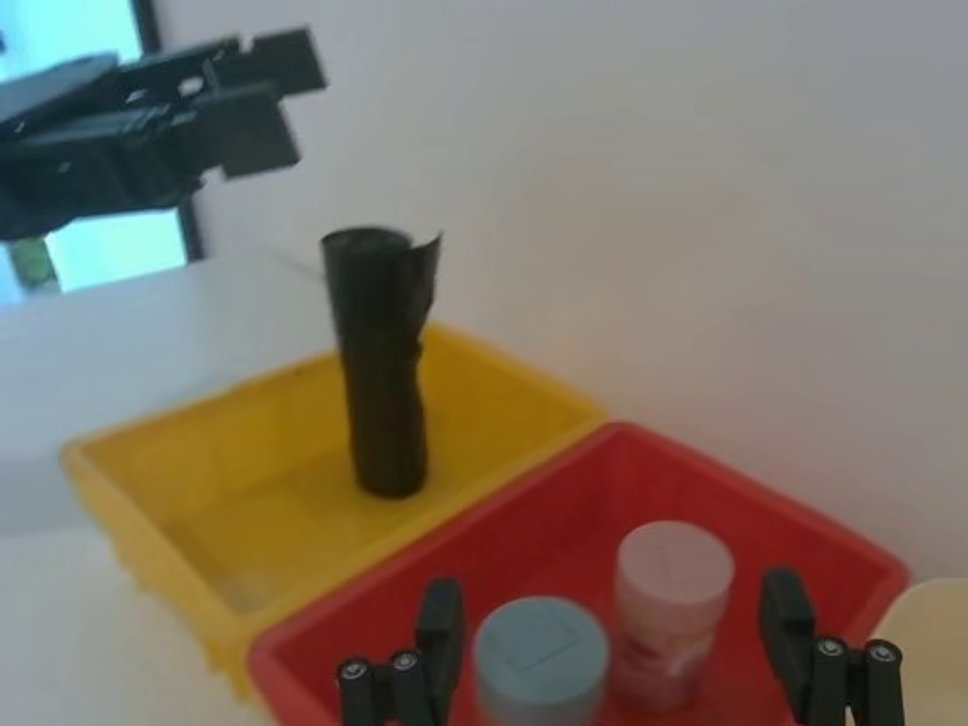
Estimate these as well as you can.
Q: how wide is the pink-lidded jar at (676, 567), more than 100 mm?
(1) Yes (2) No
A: 2
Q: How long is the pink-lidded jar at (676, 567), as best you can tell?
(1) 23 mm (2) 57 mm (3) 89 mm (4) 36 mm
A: 3
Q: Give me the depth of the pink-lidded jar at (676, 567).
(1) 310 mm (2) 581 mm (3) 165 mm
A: 1
